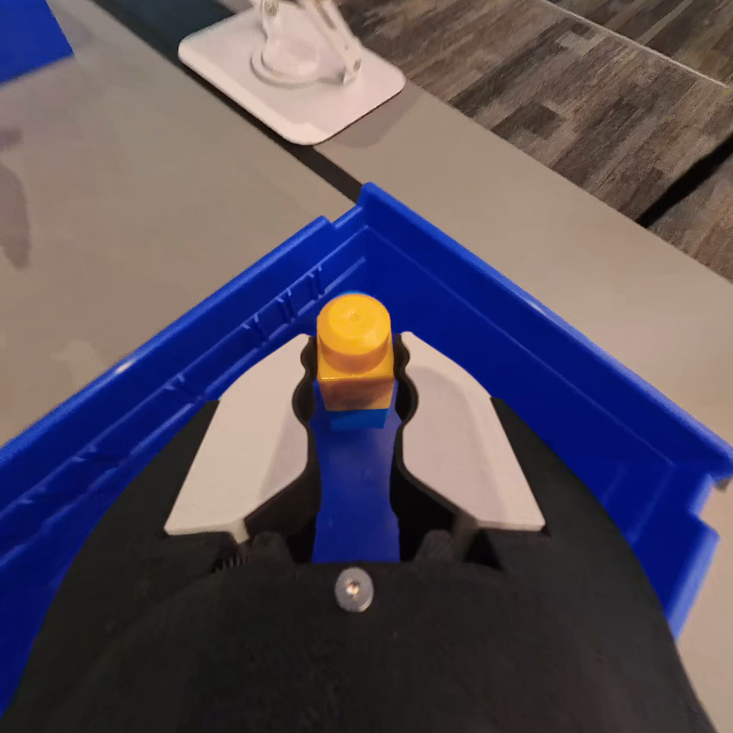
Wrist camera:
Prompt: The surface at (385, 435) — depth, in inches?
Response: Estimated at 9.2 in.

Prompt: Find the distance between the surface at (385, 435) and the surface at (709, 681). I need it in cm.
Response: Just about 22.9 cm.

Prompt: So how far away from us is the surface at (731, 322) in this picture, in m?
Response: Roughly 0.287 m.

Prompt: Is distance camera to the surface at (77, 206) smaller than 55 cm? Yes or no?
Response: yes

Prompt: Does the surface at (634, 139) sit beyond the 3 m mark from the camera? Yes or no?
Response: no

